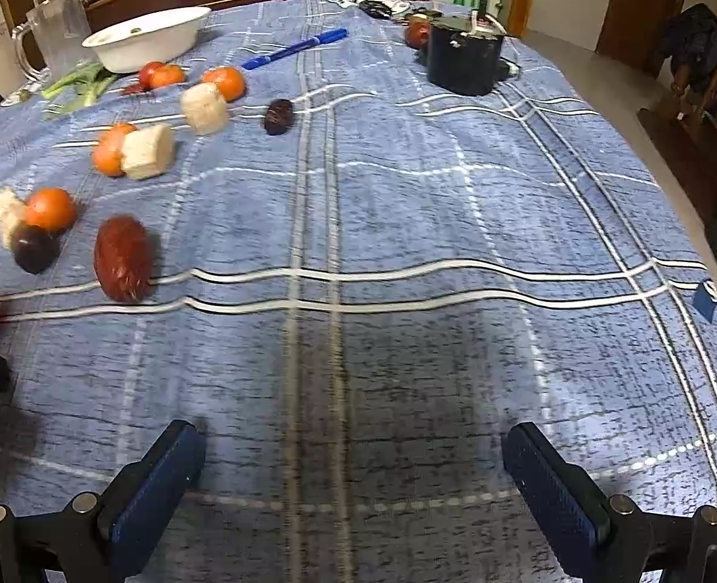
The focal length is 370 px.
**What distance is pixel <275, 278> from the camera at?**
14.6 centimeters.

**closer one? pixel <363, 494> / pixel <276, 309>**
Pixel <363, 494>.

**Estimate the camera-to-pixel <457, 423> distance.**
11.2 centimeters.

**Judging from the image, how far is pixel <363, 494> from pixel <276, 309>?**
7.4 centimeters.

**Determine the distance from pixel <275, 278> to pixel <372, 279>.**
3.9 centimeters.

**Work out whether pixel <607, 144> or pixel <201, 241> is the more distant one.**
Pixel <607, 144>.

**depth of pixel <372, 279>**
14.5 centimeters.

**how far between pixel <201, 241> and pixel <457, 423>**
13.2 centimeters.

